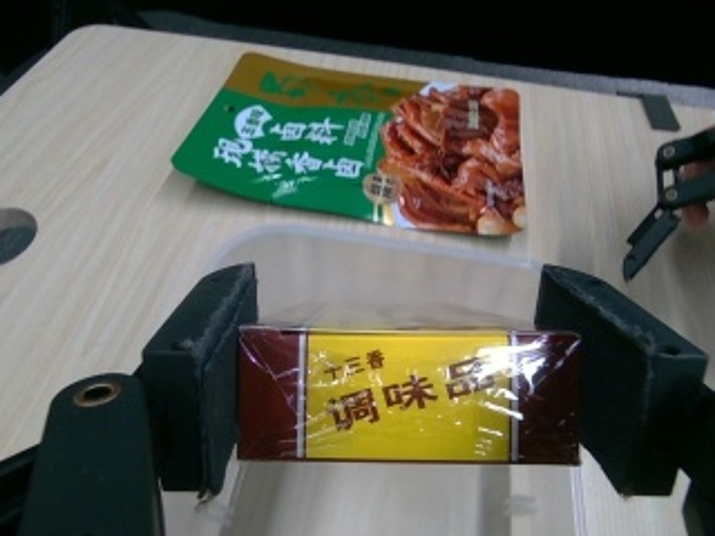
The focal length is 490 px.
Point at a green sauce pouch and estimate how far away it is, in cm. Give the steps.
Location: (389, 150)
Opposite edges: (198, 122), (521, 166)
Apparent size = √((521 − 198)² + (166 − 122)²) = 326 px
True size ≈ 22.8 cm
Distance = focal length × true size / apparent size = 490 × 22.8 / 326 = 34.3 cm
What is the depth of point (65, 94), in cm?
38.6
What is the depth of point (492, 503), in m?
0.215
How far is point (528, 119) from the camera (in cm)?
38.0
